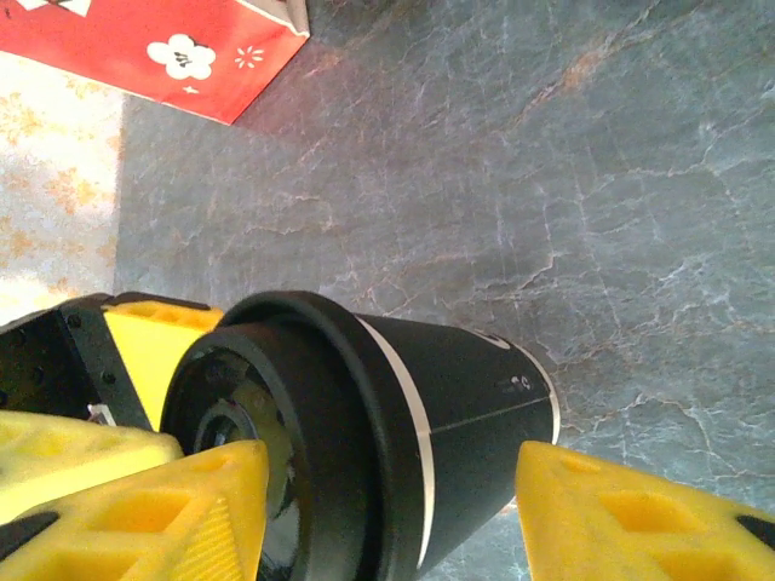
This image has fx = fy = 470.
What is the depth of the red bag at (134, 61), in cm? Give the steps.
Real size ≈ 14.7 cm
Edge pixels: (38, 61), (287, 61)
Size in the image = 287 − 38 = 249 px
Distance = focal length × real size / size in the image = 470 × 14.7 / 249 = 27.7 cm
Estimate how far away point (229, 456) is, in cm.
8.2
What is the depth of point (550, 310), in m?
0.184
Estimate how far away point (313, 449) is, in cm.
9.0
